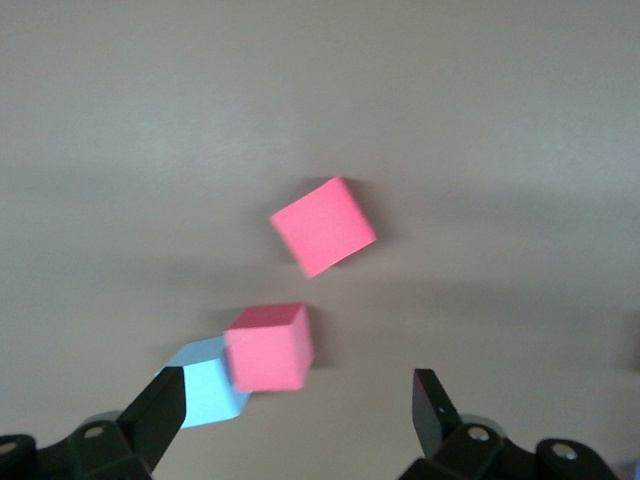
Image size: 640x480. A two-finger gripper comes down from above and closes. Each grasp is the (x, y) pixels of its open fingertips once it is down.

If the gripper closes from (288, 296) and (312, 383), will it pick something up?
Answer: Yes

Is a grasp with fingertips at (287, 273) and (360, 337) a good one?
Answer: No

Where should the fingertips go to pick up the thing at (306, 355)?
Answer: [[231, 319], [315, 364]]

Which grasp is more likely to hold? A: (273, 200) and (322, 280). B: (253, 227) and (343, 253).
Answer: A

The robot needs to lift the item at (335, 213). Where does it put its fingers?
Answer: [[286, 248], [368, 197]]

